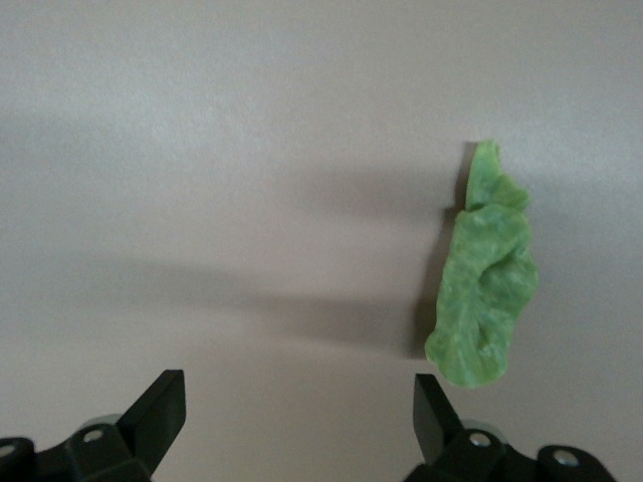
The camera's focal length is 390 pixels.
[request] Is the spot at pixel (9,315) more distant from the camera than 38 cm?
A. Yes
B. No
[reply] B
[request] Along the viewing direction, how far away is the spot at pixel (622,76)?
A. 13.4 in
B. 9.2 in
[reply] B
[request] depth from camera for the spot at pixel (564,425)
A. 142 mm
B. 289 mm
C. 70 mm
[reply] B
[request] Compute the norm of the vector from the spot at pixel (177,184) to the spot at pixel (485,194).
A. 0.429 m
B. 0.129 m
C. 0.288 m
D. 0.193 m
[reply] D
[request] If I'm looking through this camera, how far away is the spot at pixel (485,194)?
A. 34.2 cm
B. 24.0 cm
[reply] B
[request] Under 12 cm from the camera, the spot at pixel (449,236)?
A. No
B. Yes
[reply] A
